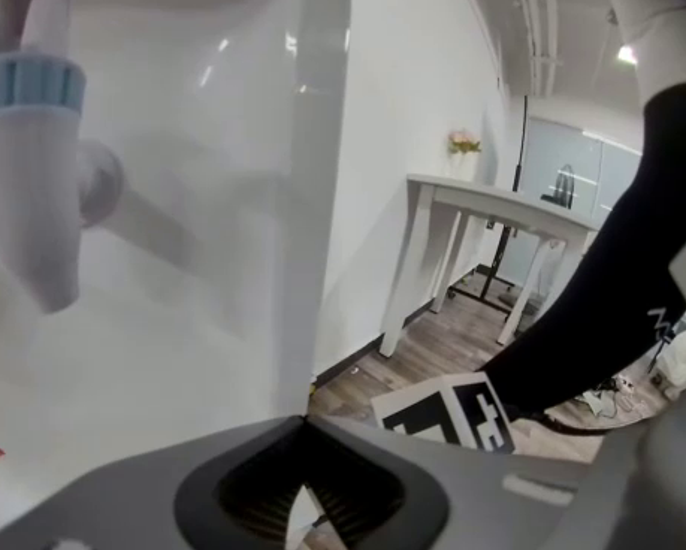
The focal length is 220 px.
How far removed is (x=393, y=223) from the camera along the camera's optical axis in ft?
2.501

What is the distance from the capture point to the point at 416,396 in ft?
0.396

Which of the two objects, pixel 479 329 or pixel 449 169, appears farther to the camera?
pixel 479 329

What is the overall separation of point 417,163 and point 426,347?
0.834 meters

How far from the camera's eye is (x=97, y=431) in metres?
0.054

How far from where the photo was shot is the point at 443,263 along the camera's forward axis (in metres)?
1.442

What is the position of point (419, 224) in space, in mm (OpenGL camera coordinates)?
(266, 175, -795)

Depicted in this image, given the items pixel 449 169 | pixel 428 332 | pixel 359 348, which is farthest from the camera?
pixel 428 332

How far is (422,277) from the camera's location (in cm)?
119.0

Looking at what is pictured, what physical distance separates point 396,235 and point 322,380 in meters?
0.575

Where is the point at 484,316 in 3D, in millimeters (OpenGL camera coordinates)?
(1100, -284, -1645)

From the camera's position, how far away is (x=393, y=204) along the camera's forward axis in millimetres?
726

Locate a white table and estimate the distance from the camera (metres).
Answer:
(484, 205), 0.648 metres

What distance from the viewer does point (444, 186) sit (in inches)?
27.25

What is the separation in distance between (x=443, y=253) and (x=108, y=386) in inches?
58.93

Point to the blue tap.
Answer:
(24, 93)

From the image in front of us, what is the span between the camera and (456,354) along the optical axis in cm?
110.0

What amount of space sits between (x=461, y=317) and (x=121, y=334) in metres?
1.750

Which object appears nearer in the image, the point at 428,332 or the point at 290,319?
the point at 290,319
